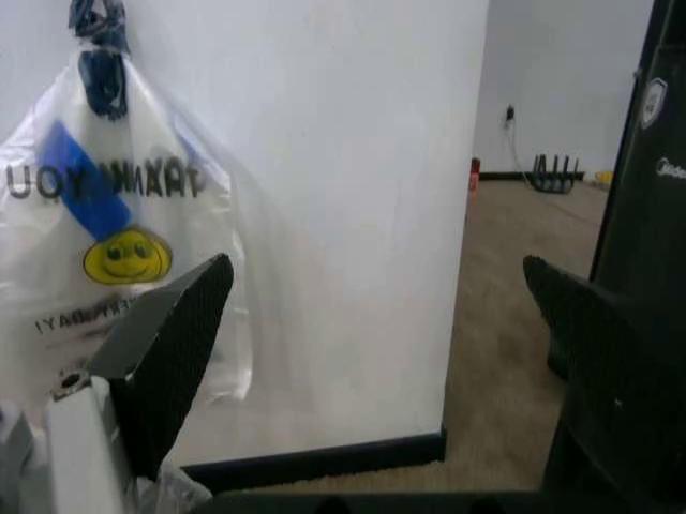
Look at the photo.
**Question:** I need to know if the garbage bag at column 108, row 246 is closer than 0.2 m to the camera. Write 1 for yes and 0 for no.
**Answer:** 0

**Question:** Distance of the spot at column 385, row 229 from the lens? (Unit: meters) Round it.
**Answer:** 0.55

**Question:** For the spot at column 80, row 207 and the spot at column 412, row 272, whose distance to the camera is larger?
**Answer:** spot at column 412, row 272

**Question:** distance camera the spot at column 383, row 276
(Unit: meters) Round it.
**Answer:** 0.57

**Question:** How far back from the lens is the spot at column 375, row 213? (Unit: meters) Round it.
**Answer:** 0.54

